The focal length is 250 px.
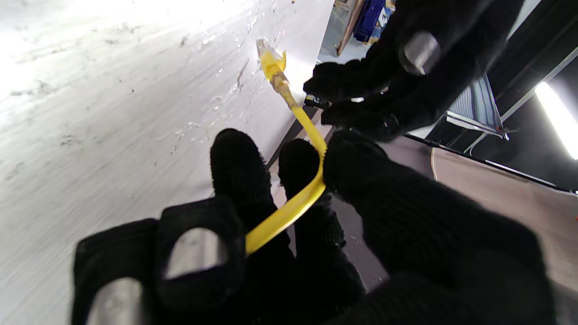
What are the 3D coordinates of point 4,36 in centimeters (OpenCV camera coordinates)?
(-11.3, -5.1, 9.6)

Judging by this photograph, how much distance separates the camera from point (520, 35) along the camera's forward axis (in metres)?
3.36

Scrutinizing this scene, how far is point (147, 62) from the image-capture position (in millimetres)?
170

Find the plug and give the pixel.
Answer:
[270, 59]

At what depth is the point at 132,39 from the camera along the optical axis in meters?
0.15

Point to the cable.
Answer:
(289, 210)

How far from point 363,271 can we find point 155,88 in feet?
2.02

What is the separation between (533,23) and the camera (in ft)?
10.63

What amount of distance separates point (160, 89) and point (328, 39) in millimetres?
1725

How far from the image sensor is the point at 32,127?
0.12 m

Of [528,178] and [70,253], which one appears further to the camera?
[528,178]

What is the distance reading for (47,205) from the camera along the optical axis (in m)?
0.14

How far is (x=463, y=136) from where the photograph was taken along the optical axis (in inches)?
167.40

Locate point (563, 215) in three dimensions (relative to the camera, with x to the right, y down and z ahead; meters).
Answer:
(1.020, 0.189, 0.881)

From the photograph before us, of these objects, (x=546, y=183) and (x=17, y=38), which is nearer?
(x=17, y=38)

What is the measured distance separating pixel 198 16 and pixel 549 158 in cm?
437.0

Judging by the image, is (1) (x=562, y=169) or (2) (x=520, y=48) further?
(2) (x=520, y=48)

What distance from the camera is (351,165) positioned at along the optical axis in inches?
3.19

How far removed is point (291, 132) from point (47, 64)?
825 millimetres
